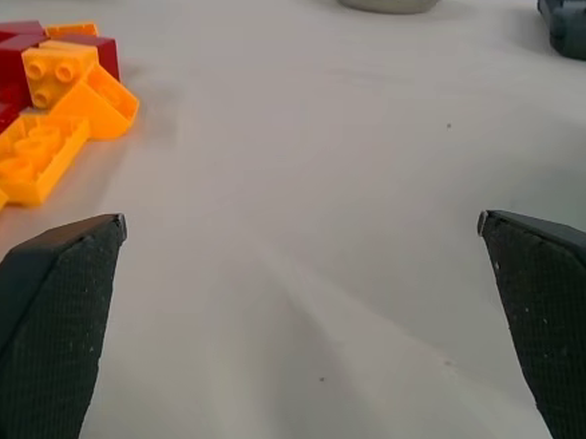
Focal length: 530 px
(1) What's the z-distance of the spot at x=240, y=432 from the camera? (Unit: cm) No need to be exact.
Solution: 14
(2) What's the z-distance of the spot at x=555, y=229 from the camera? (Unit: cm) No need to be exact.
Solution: 9
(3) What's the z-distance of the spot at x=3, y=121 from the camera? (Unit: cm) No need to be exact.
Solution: 24
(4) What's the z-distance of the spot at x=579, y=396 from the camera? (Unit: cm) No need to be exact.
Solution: 7
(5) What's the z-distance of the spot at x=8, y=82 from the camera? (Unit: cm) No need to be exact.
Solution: 26
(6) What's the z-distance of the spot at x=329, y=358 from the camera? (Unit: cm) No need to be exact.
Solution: 16
